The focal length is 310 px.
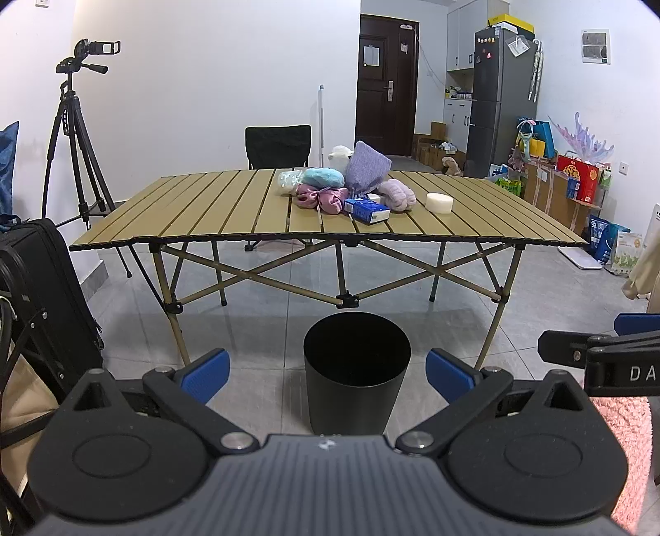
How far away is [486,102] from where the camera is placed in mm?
2482

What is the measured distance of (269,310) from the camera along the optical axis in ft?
3.703

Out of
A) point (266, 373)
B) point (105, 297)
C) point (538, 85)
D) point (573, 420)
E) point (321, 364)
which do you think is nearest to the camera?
point (573, 420)

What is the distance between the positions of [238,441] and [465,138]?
13.842ft

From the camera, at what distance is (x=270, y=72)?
1722 mm

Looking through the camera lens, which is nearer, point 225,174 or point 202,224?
point 202,224

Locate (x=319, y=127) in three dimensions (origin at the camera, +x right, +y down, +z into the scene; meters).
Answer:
(-0.069, -1.028, 1.956)

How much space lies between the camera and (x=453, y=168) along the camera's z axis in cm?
322.6

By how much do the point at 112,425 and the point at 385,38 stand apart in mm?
4821

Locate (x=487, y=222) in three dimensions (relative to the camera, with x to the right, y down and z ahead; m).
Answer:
(0.347, -0.120, 0.606)

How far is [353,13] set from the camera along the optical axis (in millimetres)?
1524

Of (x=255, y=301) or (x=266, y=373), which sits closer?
(x=266, y=373)

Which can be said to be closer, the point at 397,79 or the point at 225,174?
the point at 225,174

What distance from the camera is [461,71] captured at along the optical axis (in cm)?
325.7

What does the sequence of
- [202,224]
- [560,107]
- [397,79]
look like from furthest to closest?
[397,79] > [560,107] > [202,224]

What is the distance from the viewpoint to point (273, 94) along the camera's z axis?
1.806 meters

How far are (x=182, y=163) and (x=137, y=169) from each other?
0.405 meters

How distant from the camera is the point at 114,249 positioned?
5.043 ft

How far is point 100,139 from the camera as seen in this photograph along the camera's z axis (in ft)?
5.782

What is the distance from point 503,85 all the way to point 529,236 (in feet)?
8.904

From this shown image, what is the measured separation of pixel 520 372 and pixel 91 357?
4.400ft

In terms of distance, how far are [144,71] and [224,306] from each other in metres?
1.904

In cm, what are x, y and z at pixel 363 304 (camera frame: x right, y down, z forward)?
(13.1, 10.7, 117.7)
